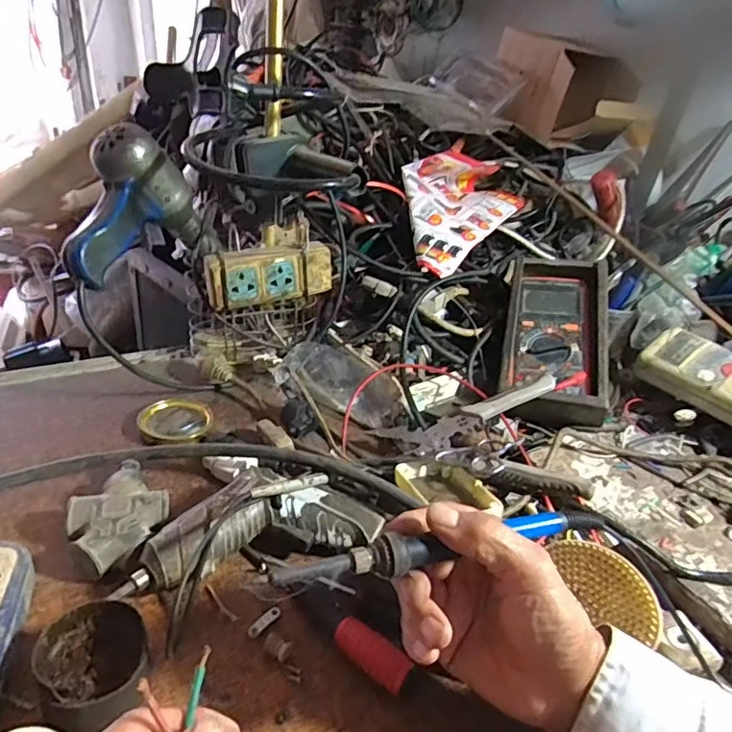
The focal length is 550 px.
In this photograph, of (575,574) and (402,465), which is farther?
(402,465)

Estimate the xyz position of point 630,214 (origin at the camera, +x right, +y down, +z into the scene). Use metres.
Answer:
(0.397, -0.227, 0.817)

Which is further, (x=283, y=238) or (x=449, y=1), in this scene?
(x=449, y=1)

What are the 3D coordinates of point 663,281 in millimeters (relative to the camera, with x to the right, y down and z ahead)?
(371, -105, 680)

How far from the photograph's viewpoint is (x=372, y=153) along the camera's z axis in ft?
2.67

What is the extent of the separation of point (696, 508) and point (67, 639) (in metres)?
0.50

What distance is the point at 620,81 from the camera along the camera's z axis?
108.3cm

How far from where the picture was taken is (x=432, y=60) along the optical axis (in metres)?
1.42

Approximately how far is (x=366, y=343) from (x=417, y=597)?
405 mm

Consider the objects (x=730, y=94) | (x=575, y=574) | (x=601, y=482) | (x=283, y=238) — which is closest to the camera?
(x=575, y=574)

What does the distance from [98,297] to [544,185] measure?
139.6 cm

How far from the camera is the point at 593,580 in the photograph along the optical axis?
395 mm

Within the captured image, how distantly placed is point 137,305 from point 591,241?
2.901 ft

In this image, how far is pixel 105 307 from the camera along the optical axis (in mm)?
1706

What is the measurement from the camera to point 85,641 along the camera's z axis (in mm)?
323

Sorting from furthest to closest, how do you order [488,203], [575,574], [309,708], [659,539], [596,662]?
[488,203]
[659,539]
[575,574]
[309,708]
[596,662]

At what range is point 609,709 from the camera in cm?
27.2

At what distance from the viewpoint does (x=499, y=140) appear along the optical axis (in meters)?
0.91

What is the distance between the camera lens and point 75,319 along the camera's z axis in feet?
5.64

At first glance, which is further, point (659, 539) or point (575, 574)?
point (659, 539)

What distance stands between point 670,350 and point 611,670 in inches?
16.69

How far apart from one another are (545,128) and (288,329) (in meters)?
0.62

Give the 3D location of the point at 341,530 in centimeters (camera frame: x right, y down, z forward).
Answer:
(-1.9, 12.5, 41.4)
